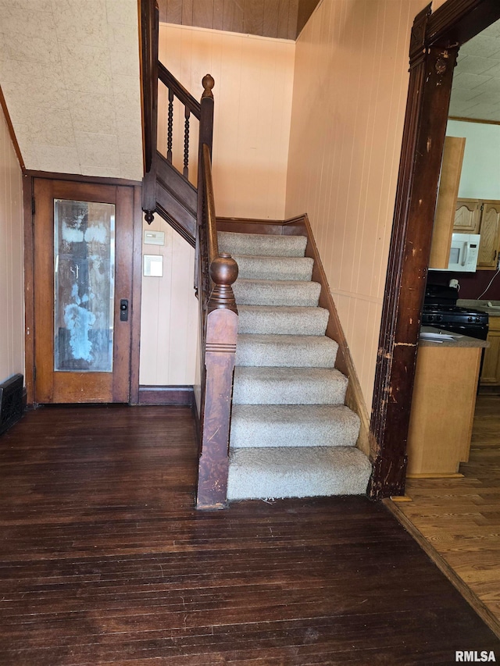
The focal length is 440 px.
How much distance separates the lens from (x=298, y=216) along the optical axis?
14.6ft

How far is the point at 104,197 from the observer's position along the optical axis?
3.92m

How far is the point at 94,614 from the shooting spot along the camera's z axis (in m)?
1.72

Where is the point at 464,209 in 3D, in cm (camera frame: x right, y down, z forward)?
(255, -147, 521)

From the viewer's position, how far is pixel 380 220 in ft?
8.99

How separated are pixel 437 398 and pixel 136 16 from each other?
2966 mm

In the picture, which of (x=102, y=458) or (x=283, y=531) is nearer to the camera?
(x=283, y=531)

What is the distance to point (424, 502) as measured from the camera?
2.69 metres

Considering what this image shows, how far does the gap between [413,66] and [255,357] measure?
80.0 inches

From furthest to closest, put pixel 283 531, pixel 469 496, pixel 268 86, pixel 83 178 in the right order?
pixel 268 86
pixel 83 178
pixel 469 496
pixel 283 531

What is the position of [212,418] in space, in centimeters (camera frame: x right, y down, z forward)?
(-21, 48, 246)

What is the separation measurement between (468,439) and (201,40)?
4.54 meters

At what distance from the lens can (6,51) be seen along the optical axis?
8.77 ft

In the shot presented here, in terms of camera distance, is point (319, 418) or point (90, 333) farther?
point (90, 333)

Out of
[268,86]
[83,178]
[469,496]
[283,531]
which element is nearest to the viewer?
[283,531]

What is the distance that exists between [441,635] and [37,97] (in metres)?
3.77

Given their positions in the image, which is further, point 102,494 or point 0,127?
point 0,127

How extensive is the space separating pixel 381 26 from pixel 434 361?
219cm

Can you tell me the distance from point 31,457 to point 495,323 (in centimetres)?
486

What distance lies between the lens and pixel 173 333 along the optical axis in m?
4.24

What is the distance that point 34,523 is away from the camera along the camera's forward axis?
7.45ft

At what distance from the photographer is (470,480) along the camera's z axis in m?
3.02

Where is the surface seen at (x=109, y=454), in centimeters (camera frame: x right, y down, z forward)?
(-100, 86, 311)
